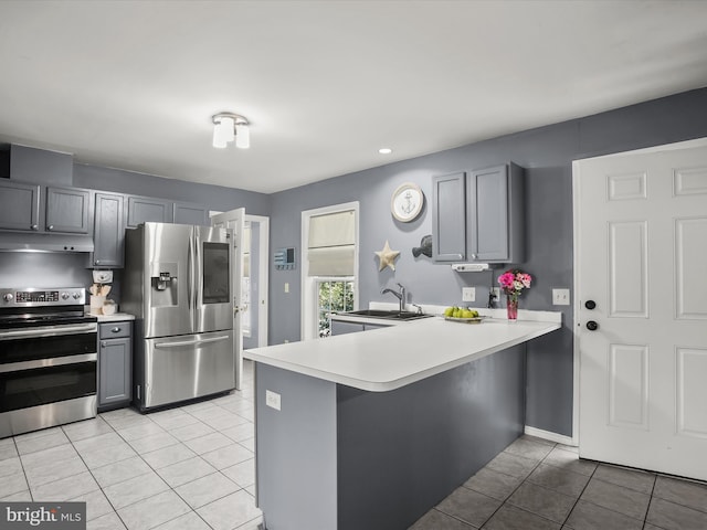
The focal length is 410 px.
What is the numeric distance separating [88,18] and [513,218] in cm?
284

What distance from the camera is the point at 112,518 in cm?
213

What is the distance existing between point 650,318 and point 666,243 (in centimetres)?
49

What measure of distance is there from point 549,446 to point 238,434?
2.39 metres

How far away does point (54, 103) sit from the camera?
2.77m

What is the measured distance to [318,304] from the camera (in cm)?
529

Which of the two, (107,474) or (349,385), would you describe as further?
(107,474)

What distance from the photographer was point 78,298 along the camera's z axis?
152 inches

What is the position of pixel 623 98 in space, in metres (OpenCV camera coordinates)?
(1.80, -1.11, 2.71)

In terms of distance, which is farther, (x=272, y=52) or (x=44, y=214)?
(x=44, y=214)

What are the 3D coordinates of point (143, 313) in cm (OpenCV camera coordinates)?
(-194, 44, 376)

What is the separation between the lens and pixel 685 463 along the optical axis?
2.52m

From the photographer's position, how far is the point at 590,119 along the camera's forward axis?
300 centimetres

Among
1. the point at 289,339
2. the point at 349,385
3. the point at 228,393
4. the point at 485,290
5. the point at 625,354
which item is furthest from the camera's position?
the point at 289,339

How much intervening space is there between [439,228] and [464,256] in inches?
13.7

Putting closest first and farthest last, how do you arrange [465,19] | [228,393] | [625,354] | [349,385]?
[349,385] < [465,19] < [625,354] < [228,393]

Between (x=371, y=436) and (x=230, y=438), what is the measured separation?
1.83 m

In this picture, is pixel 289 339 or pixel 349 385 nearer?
pixel 349 385

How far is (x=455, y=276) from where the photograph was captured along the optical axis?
371 cm

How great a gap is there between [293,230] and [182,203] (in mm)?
1461

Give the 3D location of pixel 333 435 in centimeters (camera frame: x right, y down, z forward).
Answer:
(-8, 70, 166)

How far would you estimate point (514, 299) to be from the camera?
320 cm

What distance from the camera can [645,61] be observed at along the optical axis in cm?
224
